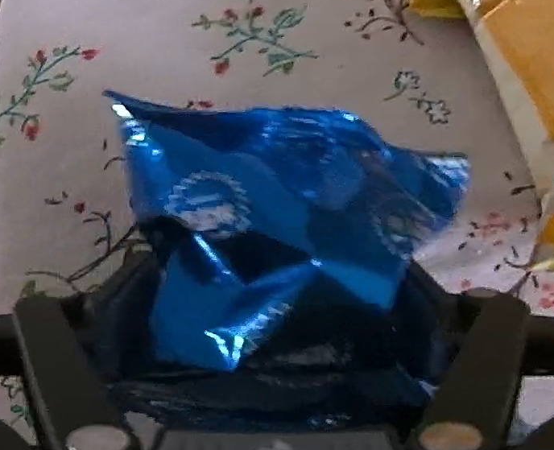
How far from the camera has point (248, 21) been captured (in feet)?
0.650

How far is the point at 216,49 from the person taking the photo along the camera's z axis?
0.634 ft

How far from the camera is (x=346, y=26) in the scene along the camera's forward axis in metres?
0.198

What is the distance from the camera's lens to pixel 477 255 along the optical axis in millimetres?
168

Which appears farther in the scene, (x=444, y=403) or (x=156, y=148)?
(x=156, y=148)

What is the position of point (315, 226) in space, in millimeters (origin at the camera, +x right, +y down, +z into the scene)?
(7, 0, 114)

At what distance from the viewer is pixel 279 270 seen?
11.2 centimetres

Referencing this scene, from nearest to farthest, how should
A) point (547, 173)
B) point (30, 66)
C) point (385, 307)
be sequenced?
point (385, 307), point (547, 173), point (30, 66)

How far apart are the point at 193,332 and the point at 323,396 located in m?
0.028

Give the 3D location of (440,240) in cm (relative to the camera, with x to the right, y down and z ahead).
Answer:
(4.7, 0.5, 17.0)

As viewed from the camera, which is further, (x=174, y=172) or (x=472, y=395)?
(x=174, y=172)

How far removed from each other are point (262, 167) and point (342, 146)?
0.064ft

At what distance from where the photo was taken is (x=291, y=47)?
194 millimetres

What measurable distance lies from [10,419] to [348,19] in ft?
0.552

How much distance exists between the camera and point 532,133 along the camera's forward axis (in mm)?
166

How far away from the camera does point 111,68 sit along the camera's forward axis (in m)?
0.190

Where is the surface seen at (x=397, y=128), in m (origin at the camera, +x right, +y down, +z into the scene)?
(0.038, -0.030, 0.183)

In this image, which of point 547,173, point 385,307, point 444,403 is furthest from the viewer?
point 547,173

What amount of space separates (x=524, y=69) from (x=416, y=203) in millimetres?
72

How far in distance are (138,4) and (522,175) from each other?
145mm

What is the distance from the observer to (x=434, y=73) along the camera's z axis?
191mm

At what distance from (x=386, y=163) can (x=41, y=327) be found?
7.8 centimetres

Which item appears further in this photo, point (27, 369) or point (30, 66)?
point (30, 66)
